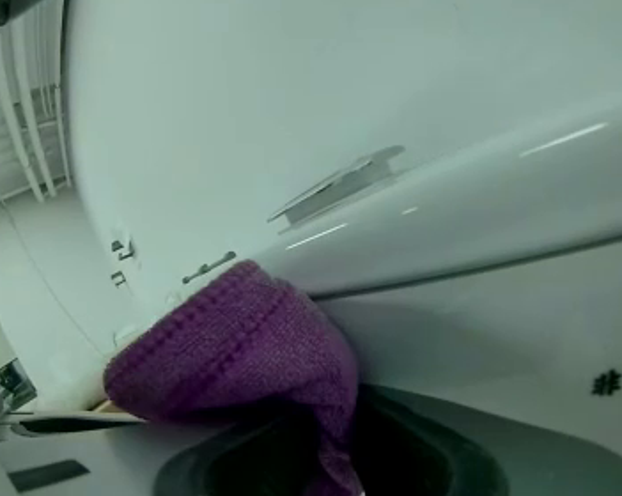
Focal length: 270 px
What is the depth value of the crumpled purple knitted cloth at (234, 351)? Answer in inches. A rough figure will do. Answer in a sentence. It's about 3 in away.
The crumpled purple knitted cloth at (234, 351) is how far from the spot at (419, 116)? Answer in inches. A rough figure will do. Tell me briefly. ~10 in
Distance between the spot at (217, 355) and the spot at (314, 98) please
Answer in inches. A rough figure will do. Tell me briefly. About 12 in apart.
farther from camera: the spot at (419, 116) or the spot at (252, 142)? Answer in a sentence. The spot at (252, 142) is the farther one.
Estimate the distance between the camera and the spot at (254, 197). Answer in inches. A rough figure will do. Tell me briefly. Roughly 18 in.
I want to know how far the spot at (217, 355) is from the camera. Answer in inches. A rough figure will do. Tell me briefly. About 3 in.
